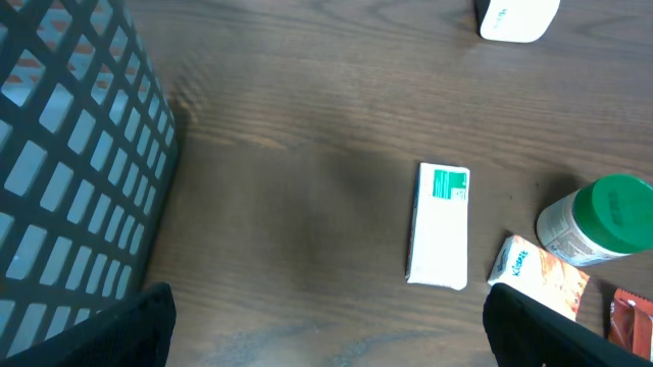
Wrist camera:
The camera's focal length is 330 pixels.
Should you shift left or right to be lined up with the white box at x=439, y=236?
Right

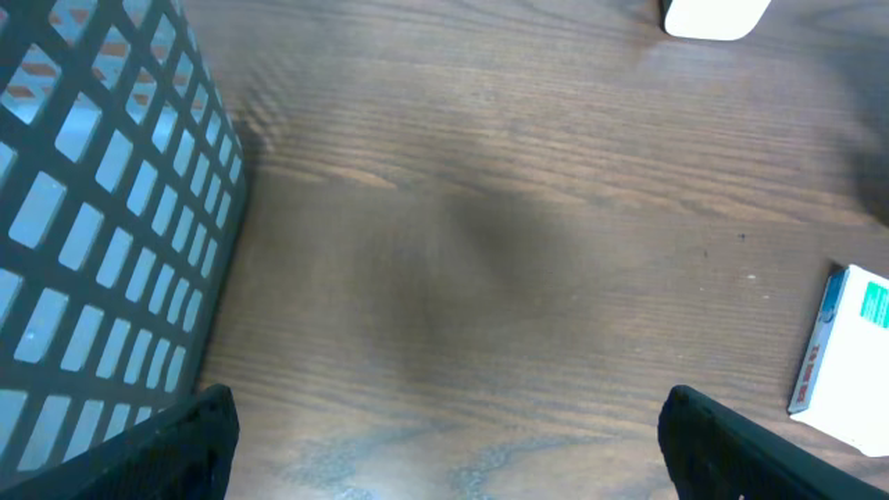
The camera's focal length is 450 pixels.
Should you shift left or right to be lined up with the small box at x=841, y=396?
Right

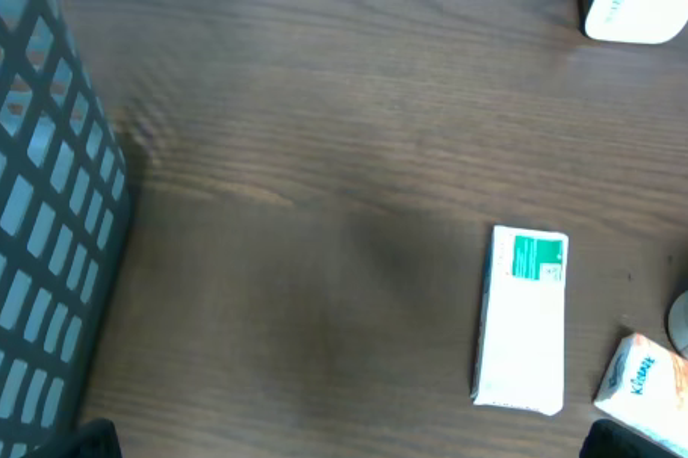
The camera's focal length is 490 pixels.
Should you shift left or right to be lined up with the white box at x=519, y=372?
Right

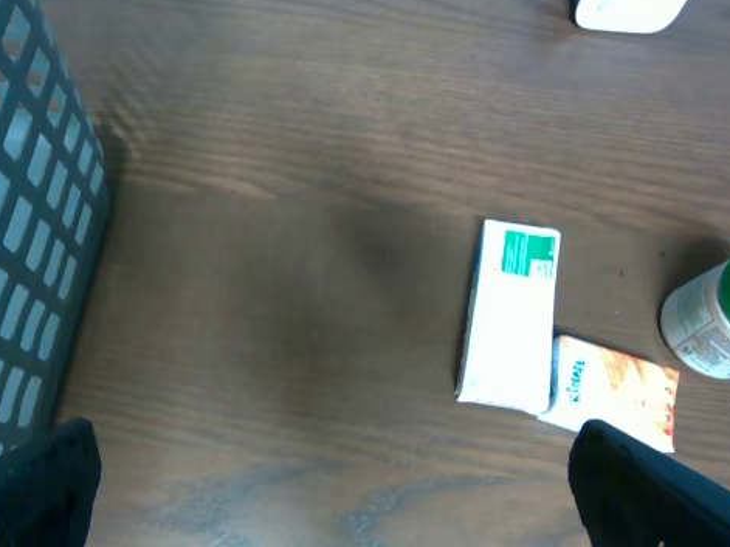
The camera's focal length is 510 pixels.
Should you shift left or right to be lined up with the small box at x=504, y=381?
Right

